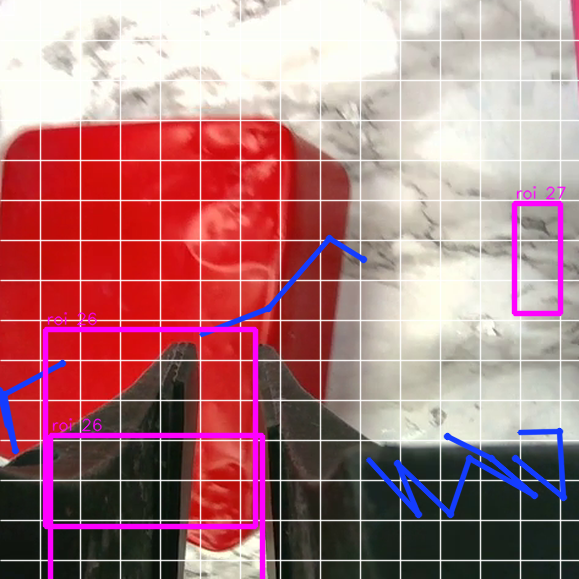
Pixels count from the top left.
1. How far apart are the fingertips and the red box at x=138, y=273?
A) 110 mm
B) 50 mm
A) 110 mm
